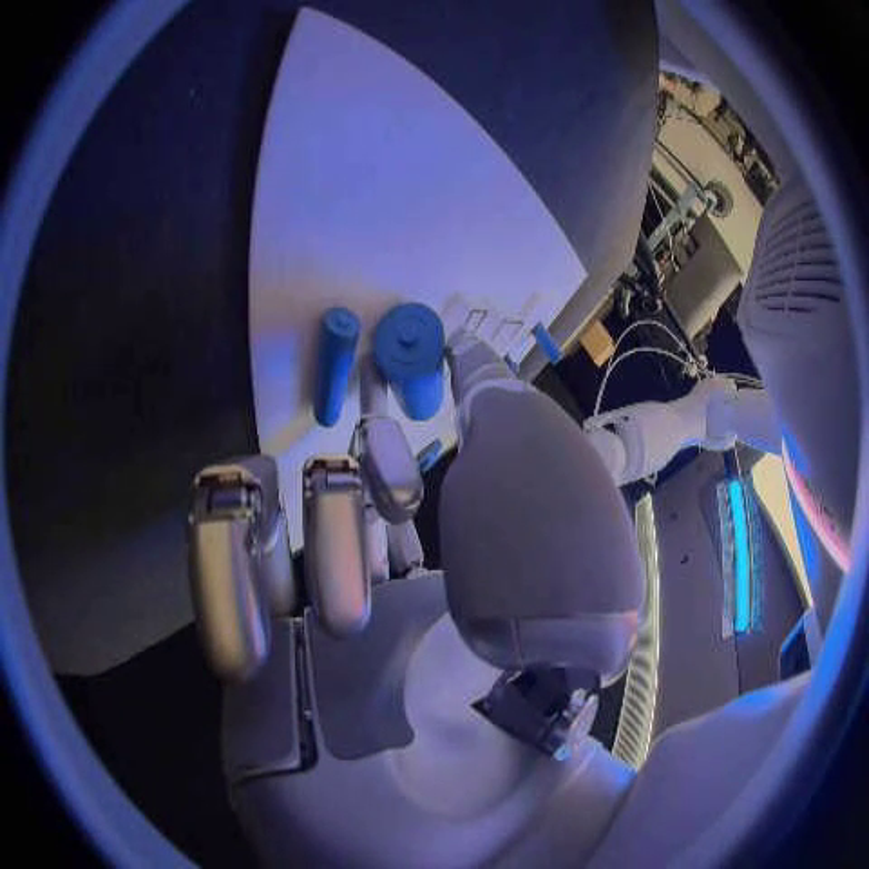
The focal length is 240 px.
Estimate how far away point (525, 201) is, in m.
0.109
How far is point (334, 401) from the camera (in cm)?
10.4
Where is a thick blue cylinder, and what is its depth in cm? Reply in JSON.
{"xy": [410, 355], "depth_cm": 11.9}
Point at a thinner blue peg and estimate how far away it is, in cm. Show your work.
Position in the image: (334, 362)
Opposite edges: (322, 424), (344, 308)
Size in the image = sqrt((344 - 322)^2 + (424 - 308)^2) = 118 px
True size: about 4.7 cm
Depth = focal length * true size / size in the image = 240 * 4.7 / 118 = 9.6 cm
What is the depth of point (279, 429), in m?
0.116
